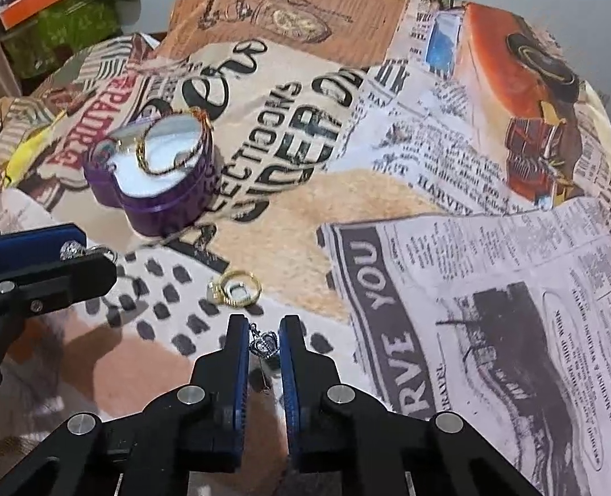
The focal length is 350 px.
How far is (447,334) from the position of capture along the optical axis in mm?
165

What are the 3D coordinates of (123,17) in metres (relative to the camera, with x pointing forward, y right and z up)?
(1.292, -0.863, 1.153)

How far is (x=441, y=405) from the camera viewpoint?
0.14 meters

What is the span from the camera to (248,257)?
0.17 m

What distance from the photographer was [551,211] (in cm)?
24.8

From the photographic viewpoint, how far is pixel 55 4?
0.89 meters

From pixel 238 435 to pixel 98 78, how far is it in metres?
1.04

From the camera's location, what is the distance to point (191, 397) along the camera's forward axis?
7.5cm

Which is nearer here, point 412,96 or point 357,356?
point 357,356

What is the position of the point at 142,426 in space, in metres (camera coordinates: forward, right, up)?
(0.064, -0.034, -0.040)

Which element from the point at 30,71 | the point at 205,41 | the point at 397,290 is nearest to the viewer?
the point at 397,290

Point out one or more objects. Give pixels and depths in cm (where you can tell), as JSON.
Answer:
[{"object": "small silver charm", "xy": [265, 344], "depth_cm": 14.7}, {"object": "gold ring", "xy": [238, 292]}, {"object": "bedspread", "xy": [468, 217], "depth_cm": 22.5}]

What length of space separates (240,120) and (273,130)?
0.03 metres

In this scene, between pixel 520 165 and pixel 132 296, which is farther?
pixel 520 165

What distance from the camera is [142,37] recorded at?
0.76m

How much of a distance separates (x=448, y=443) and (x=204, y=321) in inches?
4.58

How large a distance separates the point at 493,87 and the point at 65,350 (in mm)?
584

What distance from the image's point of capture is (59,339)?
12.9cm
